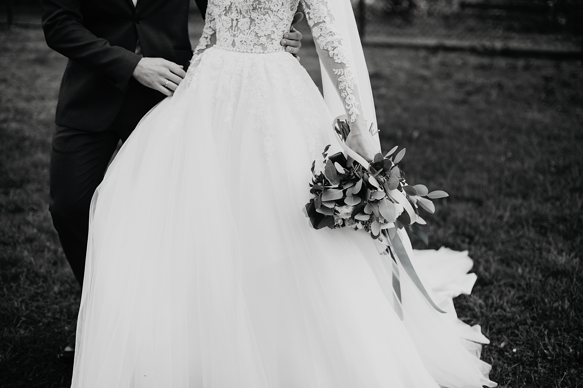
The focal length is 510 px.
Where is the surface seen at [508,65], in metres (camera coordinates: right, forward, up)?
(3.57, 8.41, 2.13)

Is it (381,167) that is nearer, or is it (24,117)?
(381,167)

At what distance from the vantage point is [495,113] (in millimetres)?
6320

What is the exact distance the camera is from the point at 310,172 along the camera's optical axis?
2215mm

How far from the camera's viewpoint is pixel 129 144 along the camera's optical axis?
2.30 metres

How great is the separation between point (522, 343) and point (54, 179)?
257 centimetres

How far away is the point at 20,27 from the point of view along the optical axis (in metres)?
9.88

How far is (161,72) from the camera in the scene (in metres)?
2.38

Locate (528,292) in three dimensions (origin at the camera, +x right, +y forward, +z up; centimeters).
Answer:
(146, 314, -61)

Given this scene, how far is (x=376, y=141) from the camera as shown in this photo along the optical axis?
2.31 meters

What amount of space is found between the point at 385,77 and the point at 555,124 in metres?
2.68

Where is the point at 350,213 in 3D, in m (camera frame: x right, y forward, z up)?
(0.23, 2.00, -0.08)

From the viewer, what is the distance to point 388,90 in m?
7.22

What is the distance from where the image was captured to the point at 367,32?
10719mm

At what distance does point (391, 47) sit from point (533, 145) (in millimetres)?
4875

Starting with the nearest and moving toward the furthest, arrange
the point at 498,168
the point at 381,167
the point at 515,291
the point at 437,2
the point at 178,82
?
the point at 381,167 < the point at 178,82 < the point at 515,291 < the point at 498,168 < the point at 437,2

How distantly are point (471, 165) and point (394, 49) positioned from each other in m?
5.26

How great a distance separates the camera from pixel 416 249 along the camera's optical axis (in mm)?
3705

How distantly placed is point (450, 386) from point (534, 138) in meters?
3.96

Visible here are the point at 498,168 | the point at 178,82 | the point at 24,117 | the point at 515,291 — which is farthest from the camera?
the point at 24,117

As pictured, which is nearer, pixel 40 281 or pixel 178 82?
pixel 178 82

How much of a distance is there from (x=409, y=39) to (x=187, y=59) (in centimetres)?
840

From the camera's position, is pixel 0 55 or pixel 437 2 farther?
pixel 437 2
